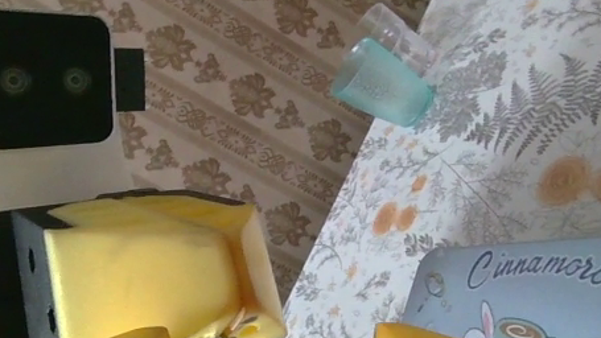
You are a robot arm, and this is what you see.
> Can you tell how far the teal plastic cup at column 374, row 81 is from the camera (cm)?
56.0 cm
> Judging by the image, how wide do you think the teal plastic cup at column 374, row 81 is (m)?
0.068 m
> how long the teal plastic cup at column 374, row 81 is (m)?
0.109 m
